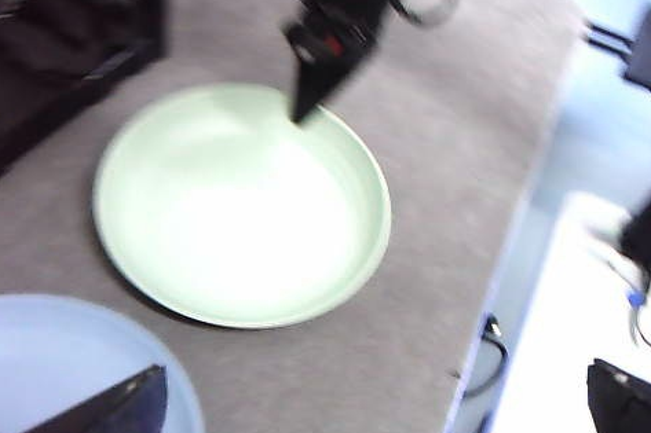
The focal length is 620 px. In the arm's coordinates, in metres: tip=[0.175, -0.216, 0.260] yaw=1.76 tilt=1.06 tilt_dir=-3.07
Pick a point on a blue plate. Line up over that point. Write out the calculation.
Blue plate: pixel (24, 395)
Where the gripper would land: below the picture
Offset right in the picture: about -0.155 m
Offset up in the picture: about 0.102 m
Picture right, in the arm's axes = (cos(yaw), sin(yaw)) = (cos(1.76), sin(1.76)) = (-0.188, 0.982)
Picture up, in the arm's axes = (-sin(yaw), cos(yaw)) = (-0.982, -0.188)
Move = offset right * picture right + offset up * picture up = -0.155 * (-0.188, 0.982) + 0.102 * (-0.982, -0.188) = (-0.071, -0.171) m
Target = tip + move = (0.175, -0.216) + (-0.071, -0.171) = (0.104, -0.387) m
Length of the move = sqrt((-0.071)^2 + (-0.171)^2) = 0.185 m
Lined up before the move (within 0.02 m)? 0.185 >= 0.02, so no
